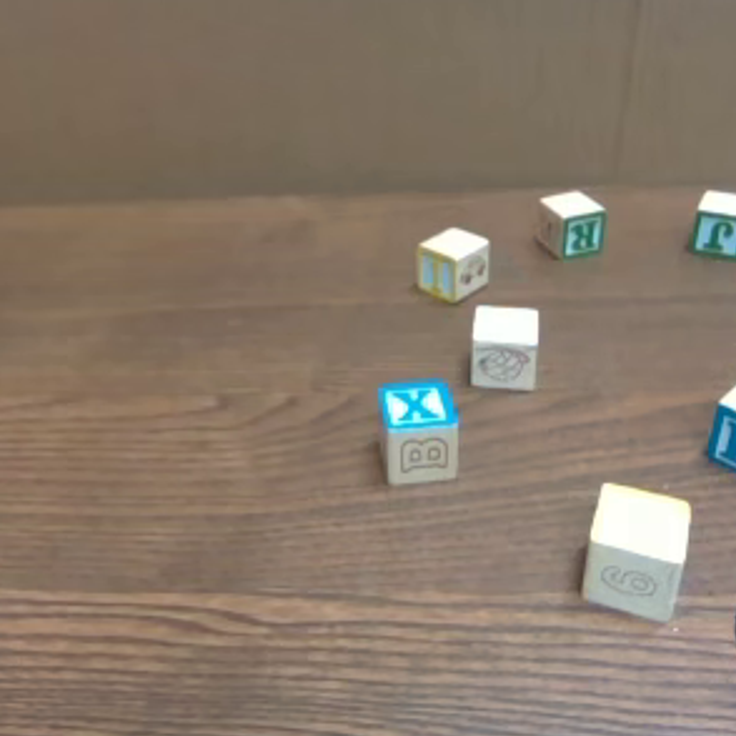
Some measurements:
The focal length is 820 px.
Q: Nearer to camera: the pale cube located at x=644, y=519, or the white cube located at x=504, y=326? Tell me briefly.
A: Should be the pale cube.
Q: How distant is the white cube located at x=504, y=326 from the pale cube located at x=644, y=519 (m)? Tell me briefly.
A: Close to 0.127 m.
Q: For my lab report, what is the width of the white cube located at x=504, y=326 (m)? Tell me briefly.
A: Best guess: 0.029 m.
